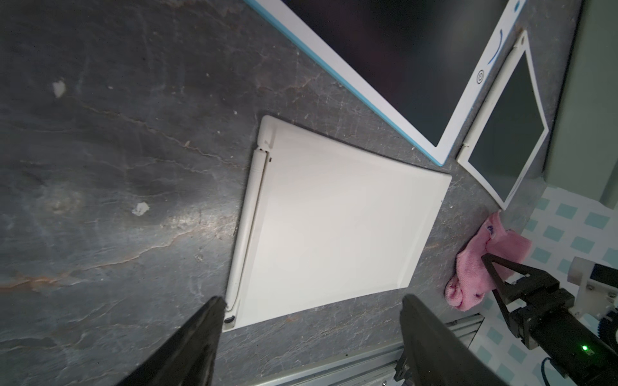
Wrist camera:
### How far away along the pointing direction is the tablet @ <410, 54> from the gripper fingertips?
About 14.5 cm

### How far away along the pointing direction is the pink cloth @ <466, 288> from the gripper fingertips?
About 18.9 cm

### Sideways adjustment for the tablet @ <410, 54>?
8.3 cm right

### gripper cam: up or down to line up with the tablet @ <410, 54>?
Up

### Lateral offset, tool tip to the pink cloth?
26.2 cm right

